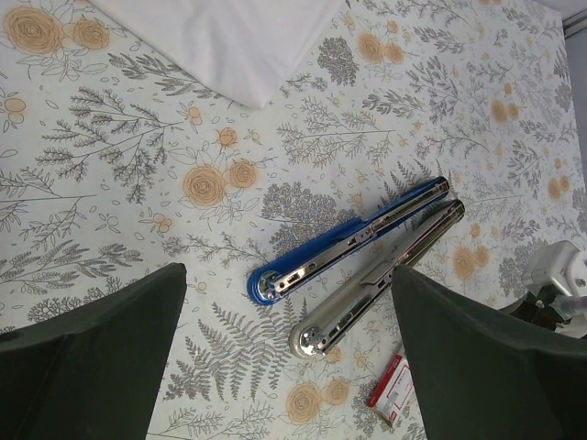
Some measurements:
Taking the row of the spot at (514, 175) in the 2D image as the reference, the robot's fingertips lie below it.
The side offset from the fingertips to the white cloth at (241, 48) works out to 47 millimeters to the left.
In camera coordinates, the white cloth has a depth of 340 millimeters.
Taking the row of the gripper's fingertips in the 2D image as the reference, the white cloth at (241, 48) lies above it.
